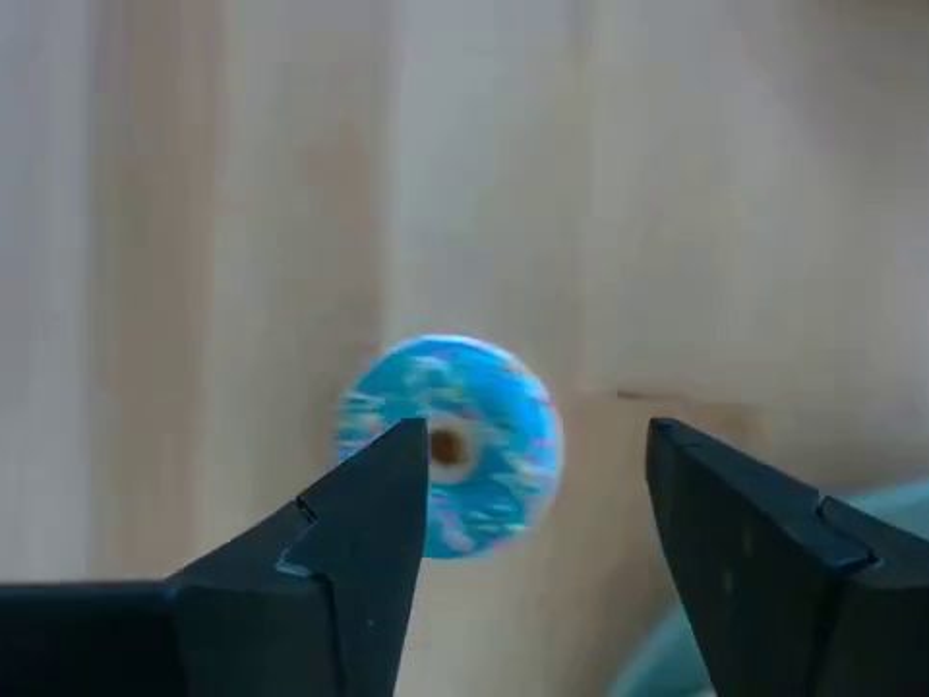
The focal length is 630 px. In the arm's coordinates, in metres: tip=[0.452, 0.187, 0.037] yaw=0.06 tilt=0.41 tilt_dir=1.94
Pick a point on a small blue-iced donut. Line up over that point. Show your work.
Small blue-iced donut: at (448, 448)
Going straight down, the gripper lands at: (555, 437)
Error right in the picture: about -0.022 m
Error up in the picture: about -0.003 m
Picture right, in the arm's axes = (cos(yaw), sin(yaw)) = (cos(0.06), sin(0.06)) = (0.998, 0.060)
Picture up, in the arm's axes = (-sin(yaw), cos(yaw)) = (-0.060, 0.998)
Move = error right * picture right + error up * picture up = -0.022 * (0.998, 0.060) + (-0.003) * (-0.060, 0.998) = (-0.022, -0.004) m
Goal = tip + move = (0.452, 0.187) + (-0.022, -0.004) = (0.430, 0.183) m
Length of the move = sqrt((-0.022)^2 + (-0.004)^2) = 0.022 m
Lined up already (within 0.02 m)? 0.022 >= 0.02, so no
